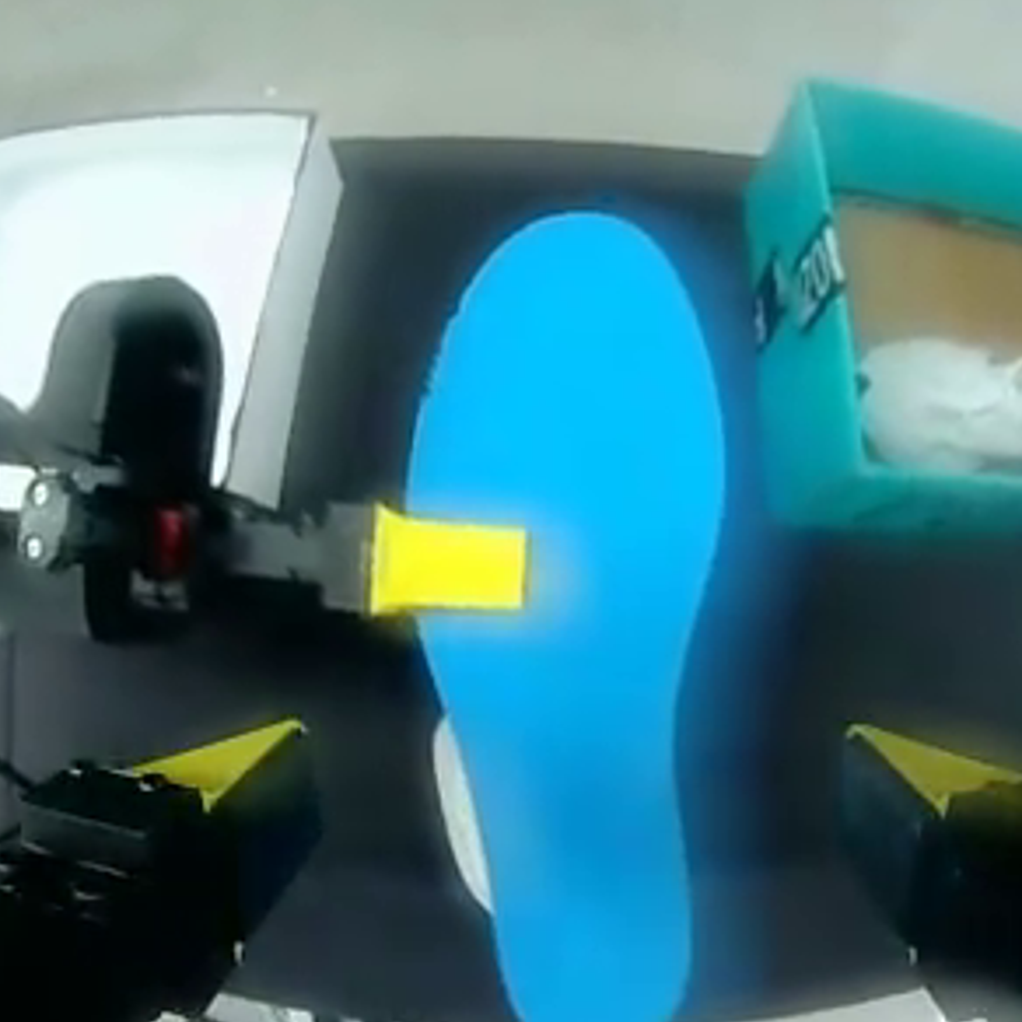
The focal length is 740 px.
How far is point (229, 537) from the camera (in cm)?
18.0
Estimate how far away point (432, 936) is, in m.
0.436
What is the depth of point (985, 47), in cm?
171.9
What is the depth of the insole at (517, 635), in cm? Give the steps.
True span ≈ 7.4 cm
Opposite edges: (421, 635), (691, 635)
Span in the image = 691 - 421 = 270 px
Distance = focal length · true span / span in the image = 740 · 7.4 / 270 = 20.3 cm
